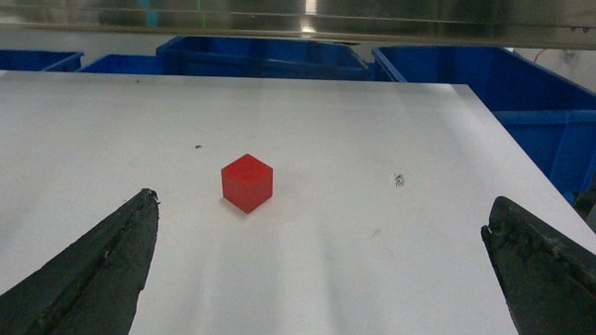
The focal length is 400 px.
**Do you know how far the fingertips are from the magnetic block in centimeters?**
26.2

